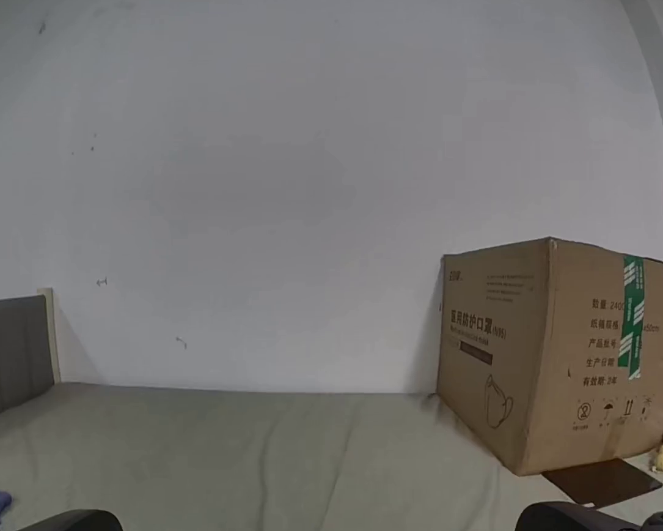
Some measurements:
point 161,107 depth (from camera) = 1.178 m
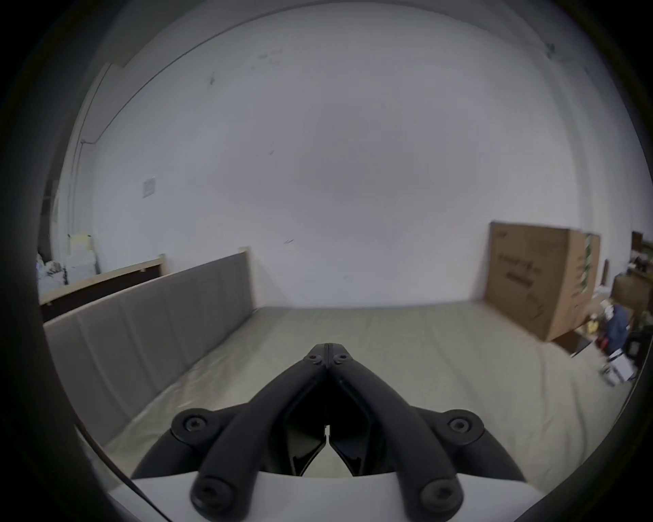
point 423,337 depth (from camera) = 0.715 m
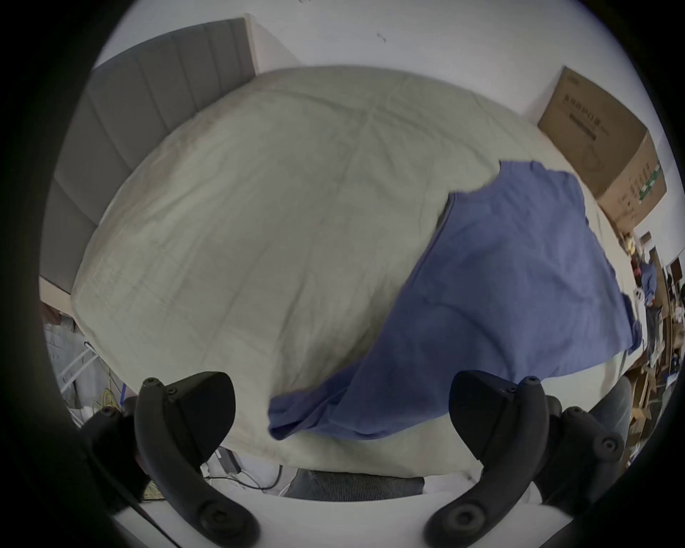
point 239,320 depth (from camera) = 0.148 m
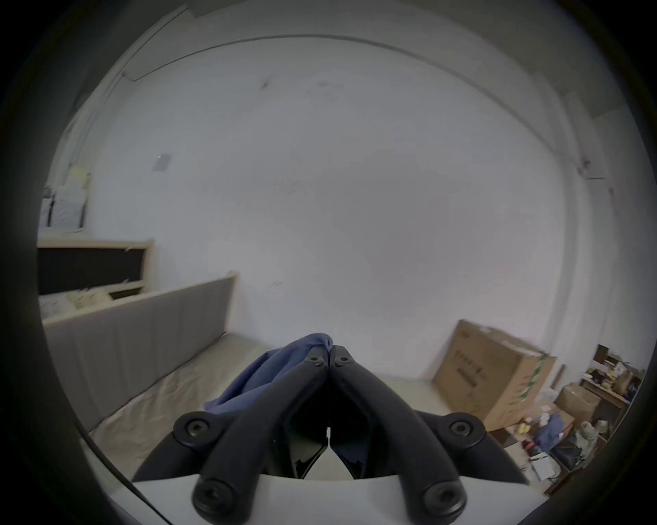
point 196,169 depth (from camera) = 1.116 m
